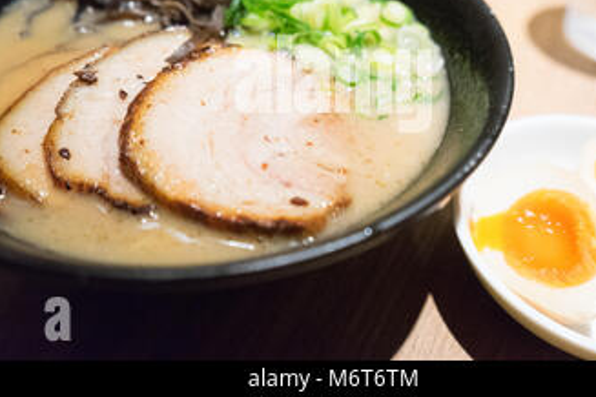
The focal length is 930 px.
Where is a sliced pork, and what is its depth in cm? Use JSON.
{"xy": [239, 141], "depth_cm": 29.4}
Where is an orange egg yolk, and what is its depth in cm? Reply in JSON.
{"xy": [545, 237], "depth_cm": 29.6}
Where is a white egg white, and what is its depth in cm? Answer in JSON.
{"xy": [536, 290], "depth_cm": 28.2}
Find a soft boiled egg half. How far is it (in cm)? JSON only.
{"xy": [547, 241], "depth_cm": 29.5}
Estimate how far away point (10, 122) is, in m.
0.297
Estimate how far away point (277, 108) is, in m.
0.310
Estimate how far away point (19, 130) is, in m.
0.295
